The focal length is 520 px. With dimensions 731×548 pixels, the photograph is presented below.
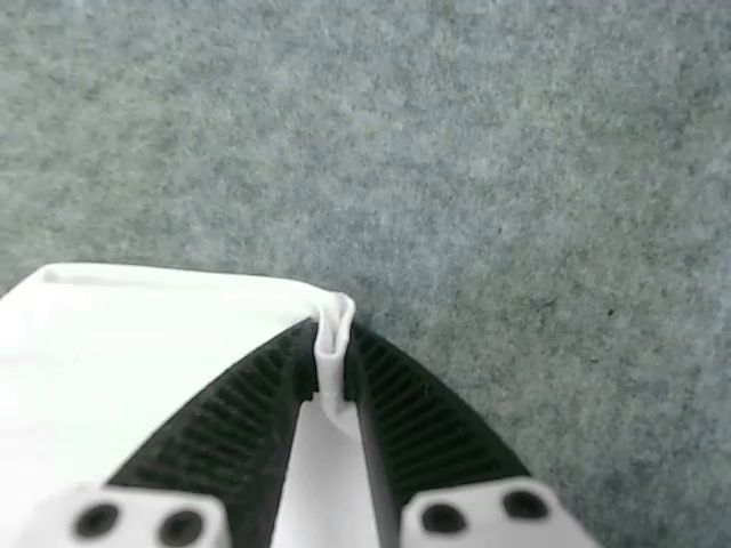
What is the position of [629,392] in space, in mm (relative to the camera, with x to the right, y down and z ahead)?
(69, 32, 134)

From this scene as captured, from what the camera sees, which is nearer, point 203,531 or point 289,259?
point 203,531

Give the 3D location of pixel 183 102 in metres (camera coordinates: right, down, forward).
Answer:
(-0.043, -0.041, 0.127)

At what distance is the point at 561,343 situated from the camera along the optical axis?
132 mm

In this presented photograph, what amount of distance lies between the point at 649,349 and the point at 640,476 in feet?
0.106

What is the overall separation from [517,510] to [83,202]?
0.373 feet

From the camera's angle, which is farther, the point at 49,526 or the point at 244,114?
the point at 244,114

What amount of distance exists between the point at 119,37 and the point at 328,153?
58 millimetres

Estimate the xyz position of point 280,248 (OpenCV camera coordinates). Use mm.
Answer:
(-20, -5, 128)

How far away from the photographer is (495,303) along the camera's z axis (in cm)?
13.1

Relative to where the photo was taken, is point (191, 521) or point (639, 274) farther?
point (639, 274)

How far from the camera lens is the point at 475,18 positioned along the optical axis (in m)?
0.133

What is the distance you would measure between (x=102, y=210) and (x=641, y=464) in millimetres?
149

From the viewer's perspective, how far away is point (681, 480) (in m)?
0.134

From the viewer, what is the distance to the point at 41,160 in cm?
12.4

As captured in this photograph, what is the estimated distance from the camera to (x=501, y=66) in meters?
0.133

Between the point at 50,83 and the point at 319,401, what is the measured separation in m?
0.100

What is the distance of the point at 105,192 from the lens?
0.411ft

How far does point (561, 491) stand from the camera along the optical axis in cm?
13.1

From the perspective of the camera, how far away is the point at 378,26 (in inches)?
5.17

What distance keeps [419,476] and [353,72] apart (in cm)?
9.6
